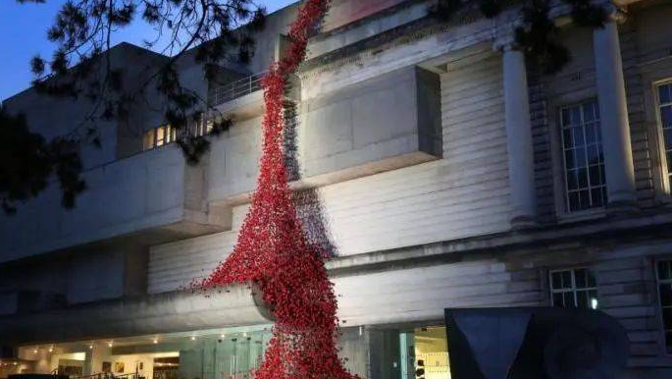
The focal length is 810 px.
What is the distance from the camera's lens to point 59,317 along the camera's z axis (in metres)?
32.0

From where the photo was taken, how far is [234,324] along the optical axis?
2634 cm

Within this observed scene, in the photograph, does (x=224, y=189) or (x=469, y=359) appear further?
(x=224, y=189)

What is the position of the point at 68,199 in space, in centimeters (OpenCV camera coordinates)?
(-429, 17, 1290)

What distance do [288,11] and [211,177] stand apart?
6517 mm

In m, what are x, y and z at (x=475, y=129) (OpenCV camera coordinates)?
(4.02, -1.74, 23.39)

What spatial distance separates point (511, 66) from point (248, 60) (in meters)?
12.1

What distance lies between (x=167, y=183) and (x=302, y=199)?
5.65 m

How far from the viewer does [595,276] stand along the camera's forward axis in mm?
19984

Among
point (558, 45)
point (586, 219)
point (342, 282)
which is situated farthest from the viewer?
point (342, 282)

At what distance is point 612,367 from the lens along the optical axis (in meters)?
11.8

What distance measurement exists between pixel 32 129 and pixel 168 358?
553 inches

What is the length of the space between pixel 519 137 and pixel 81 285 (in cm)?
2079

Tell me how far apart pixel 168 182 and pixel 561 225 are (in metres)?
15.0

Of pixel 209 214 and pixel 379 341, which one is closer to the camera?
pixel 379 341

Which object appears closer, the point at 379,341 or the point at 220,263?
the point at 379,341

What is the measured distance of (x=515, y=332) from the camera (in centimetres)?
1163

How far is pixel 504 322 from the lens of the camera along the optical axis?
1174 cm

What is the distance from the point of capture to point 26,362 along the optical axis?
3615cm

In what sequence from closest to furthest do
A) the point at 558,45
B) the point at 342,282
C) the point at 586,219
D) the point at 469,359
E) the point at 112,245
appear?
the point at 558,45 → the point at 469,359 → the point at 586,219 → the point at 342,282 → the point at 112,245

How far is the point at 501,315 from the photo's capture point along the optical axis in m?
11.8

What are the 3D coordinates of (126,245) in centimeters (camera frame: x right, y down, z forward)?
(-844, 227, 3240)

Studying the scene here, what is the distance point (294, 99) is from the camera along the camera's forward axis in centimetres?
2649
